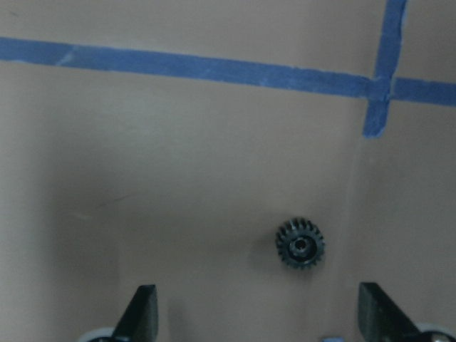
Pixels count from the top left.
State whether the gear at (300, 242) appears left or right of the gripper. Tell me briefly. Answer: Right, as far as I can tell.
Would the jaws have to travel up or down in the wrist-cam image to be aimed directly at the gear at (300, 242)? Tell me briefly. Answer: Up, in the image.
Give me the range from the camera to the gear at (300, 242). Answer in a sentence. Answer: The camera is 15 centimetres from the gear at (300, 242).
